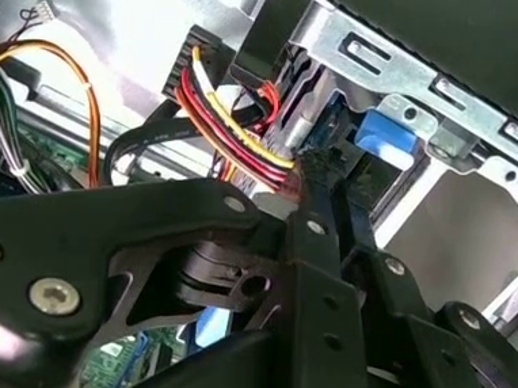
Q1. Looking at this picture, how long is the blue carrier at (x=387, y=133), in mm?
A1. 16 millimeters.

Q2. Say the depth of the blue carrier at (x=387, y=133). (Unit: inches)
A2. 5.7 inches.

